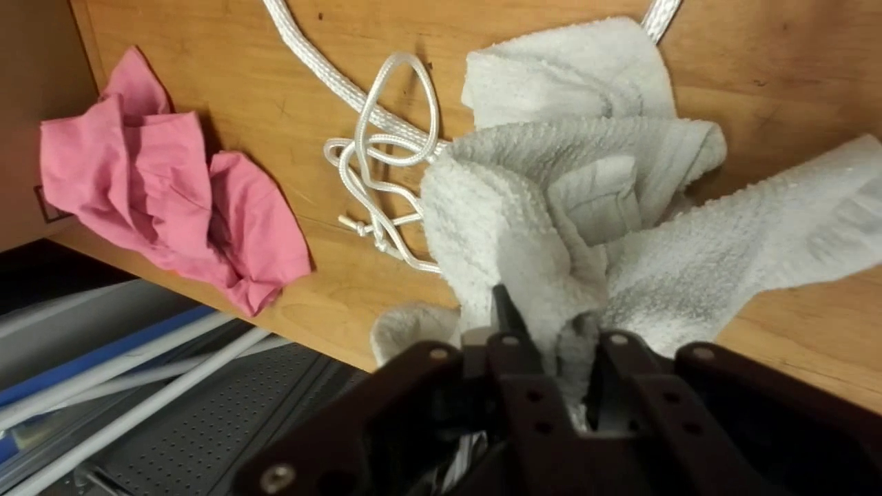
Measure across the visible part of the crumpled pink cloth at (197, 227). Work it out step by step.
Physical span: about 23.3 cm
Edges: (81, 115), (272, 300)
Span in the image = sqrt((272 - 81)^2 + (300 - 115)^2) = 266 px
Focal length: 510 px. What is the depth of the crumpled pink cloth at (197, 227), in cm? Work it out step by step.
Distance from the camera = focal length * physical span / span in the image = 510 * 23.3 / 266 = 44.7 cm
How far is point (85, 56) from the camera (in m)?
0.49
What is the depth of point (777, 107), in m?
0.26
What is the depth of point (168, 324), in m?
1.27
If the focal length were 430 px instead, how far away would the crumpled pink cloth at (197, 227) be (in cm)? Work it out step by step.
Distance from the camera = focal length * physical span / span in the image = 430 * 23.3 / 266 = 37.7 cm
